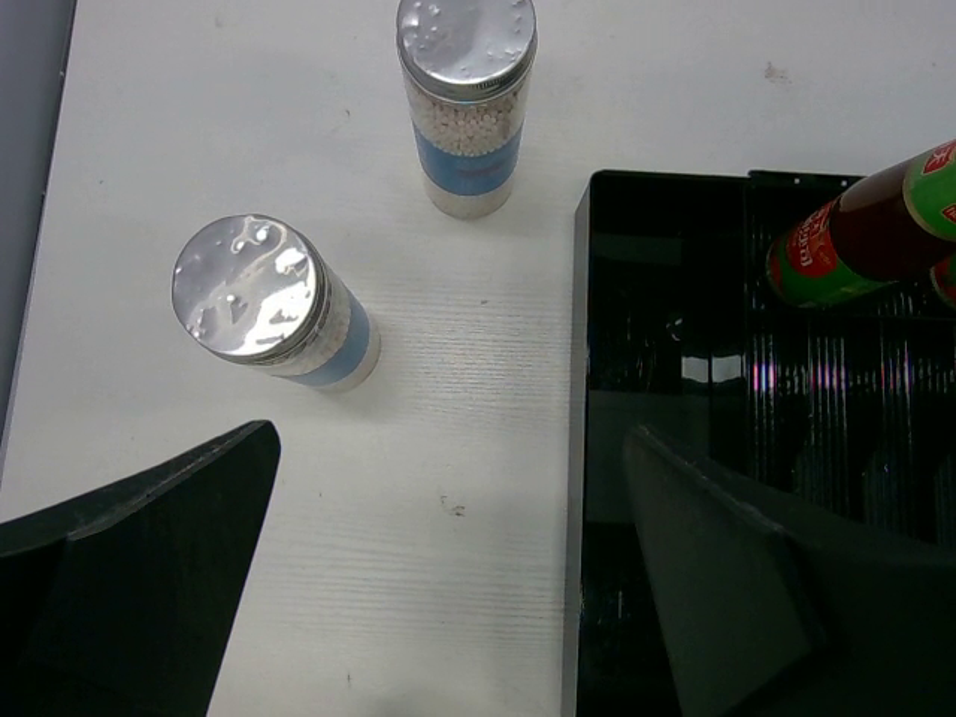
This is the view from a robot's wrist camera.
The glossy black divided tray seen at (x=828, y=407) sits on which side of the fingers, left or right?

right

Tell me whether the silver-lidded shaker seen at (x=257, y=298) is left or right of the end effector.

left

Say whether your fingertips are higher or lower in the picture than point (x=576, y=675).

higher

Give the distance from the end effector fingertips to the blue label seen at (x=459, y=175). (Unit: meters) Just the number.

0.203

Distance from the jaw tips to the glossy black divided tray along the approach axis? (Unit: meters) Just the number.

0.125

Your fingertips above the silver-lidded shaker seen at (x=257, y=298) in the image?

no

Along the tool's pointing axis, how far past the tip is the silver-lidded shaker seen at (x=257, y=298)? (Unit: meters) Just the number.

0.077

